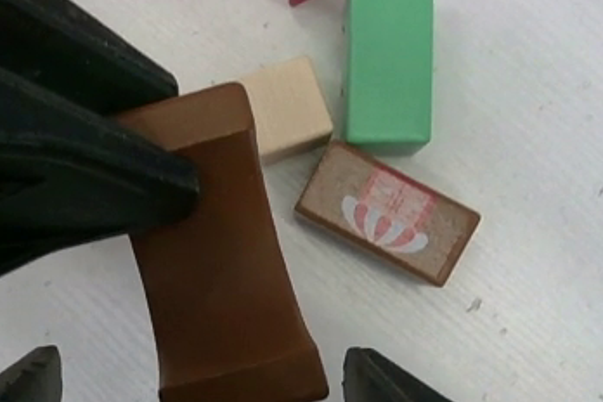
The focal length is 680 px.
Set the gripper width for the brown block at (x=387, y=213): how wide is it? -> 29mm
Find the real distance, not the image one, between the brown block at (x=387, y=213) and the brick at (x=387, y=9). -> 71mm
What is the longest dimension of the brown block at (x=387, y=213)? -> 57mm
